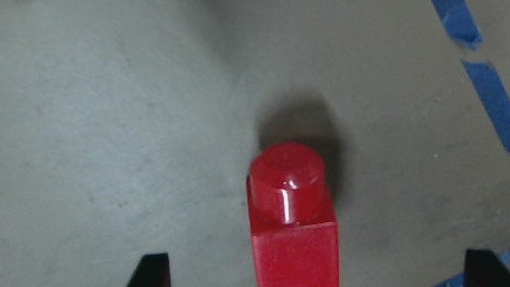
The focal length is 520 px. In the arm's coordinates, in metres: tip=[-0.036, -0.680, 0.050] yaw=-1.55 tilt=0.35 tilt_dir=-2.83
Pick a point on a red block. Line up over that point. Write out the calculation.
Red block: pixel (293, 240)
Spot straight below the gripper: (302, 216)
Gap right in the picture ≈ -0.004 m
Gap up in the picture ≈ -0.009 m
Picture right, in the arm's axes = (cos(yaw), sin(yaw)) = (cos(-1.55), sin(-1.55)) = (0.021, -1.000)
Picture up, in the arm's axes = (-sin(yaw), cos(yaw)) = (1.000, 0.021)
Move = gap right × picture right + gap up × picture up = -0.004 × (0.021, -1.000) + (-0.009) × (1.000, 0.021) = (-0.009, 0.004) m
Target = tip + move = (-0.036, -0.680) + (-0.009, 0.004) = (-0.045, -0.676) m
Distance to move = √((-0.009)² + 0.004²) = 0.010 m
Lined up before the move (within 0.02 m)? 0.010 < 0.02, so yes
